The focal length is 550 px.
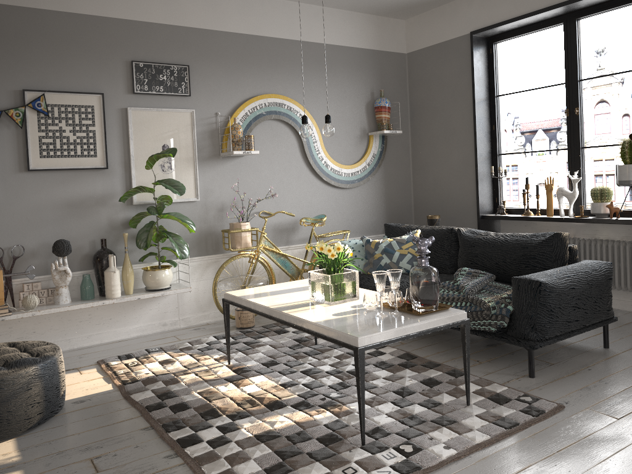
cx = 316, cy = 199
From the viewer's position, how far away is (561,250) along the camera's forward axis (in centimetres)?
371

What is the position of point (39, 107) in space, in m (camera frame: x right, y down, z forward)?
(-2.08, -0.69, 4.11)

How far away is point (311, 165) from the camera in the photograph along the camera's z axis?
18.0 feet

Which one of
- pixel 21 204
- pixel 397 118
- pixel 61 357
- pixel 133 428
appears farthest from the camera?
pixel 397 118

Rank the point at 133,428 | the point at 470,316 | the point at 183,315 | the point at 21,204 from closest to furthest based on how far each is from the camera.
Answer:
the point at 133,428
the point at 470,316
the point at 21,204
the point at 183,315

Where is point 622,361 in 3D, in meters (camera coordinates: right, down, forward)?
(1.90, 1.01, 3.39)

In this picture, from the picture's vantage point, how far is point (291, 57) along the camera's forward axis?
17.7 feet

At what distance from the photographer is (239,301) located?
342cm

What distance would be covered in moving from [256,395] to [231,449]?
0.62 meters

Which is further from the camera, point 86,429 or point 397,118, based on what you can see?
point 397,118

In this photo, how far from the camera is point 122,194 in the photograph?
4488mm

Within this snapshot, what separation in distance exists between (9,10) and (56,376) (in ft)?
8.96

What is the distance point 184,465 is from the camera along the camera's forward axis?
238 centimetres

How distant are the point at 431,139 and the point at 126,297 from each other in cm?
355

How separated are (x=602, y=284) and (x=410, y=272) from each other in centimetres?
148

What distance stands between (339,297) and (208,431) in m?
0.97

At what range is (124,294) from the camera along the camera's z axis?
14.2 feet

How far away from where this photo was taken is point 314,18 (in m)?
5.54

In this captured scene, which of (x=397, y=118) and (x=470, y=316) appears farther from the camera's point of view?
(x=397, y=118)

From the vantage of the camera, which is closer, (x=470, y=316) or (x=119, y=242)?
(x=470, y=316)

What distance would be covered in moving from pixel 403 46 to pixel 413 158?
4.18ft

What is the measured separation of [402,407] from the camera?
9.33ft

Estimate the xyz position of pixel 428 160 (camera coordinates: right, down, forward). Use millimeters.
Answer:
(1242, -431, 6054)
